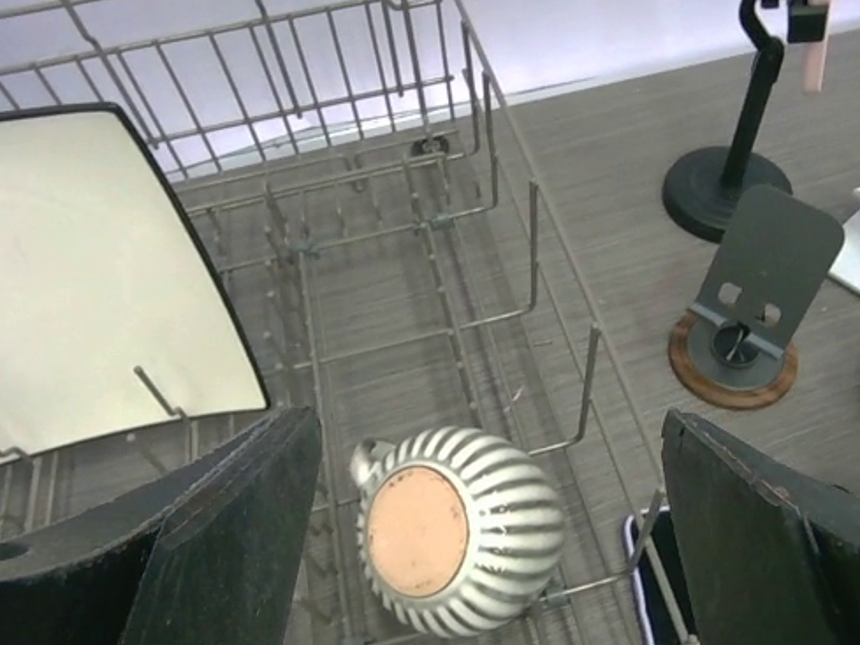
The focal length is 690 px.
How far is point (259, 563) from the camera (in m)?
0.11
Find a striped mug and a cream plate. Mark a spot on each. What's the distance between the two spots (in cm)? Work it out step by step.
Striped mug: pixel (456, 529), depth ≈ 30.8 cm
Cream plate: pixel (67, 283), depth ≈ 35.8 cm
Difference across the image ≈ 23.7 cm
Depth difference = 35.8 - 30.8 = 5.0 cm
Distance = sqrt(difference across the image^2 + depth difference^2) = sqrt(23.7^2 + 5.0^2) = 24.2 cm
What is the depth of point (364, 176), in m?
0.60
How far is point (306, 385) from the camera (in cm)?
50.5
